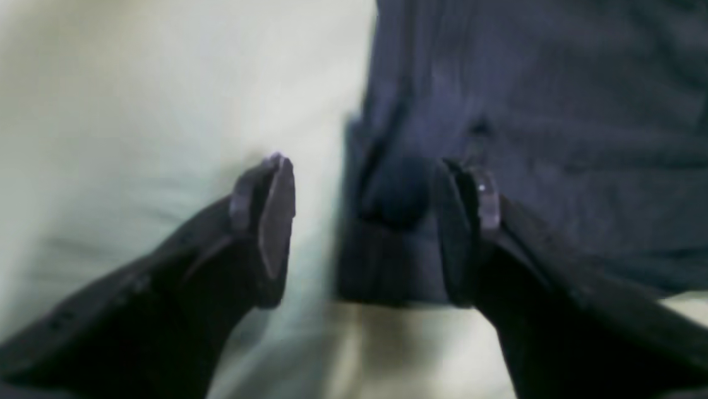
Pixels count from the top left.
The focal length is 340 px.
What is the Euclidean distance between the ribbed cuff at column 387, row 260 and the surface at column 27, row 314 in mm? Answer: 125
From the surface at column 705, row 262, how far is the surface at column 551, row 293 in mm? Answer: 183
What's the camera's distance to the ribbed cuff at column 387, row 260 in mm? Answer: 141
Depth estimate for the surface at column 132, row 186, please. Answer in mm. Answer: 132
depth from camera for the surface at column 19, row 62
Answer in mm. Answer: 135
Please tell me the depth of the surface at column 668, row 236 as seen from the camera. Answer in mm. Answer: 168
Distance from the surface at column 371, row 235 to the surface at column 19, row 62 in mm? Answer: 151
